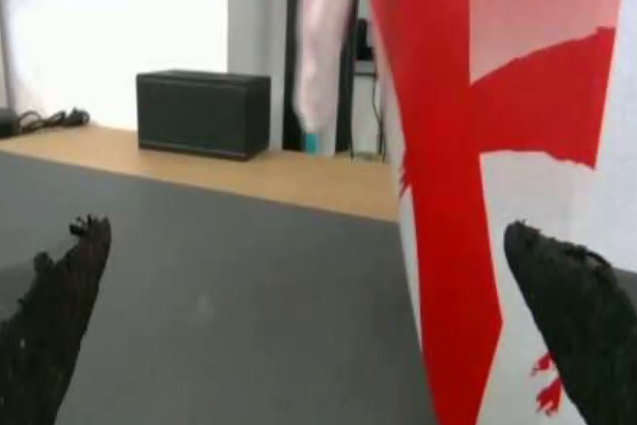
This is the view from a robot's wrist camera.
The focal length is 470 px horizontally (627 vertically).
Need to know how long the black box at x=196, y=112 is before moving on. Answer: Approx. 22.3 cm
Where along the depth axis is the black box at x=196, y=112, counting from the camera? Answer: Approx. 76.5 cm
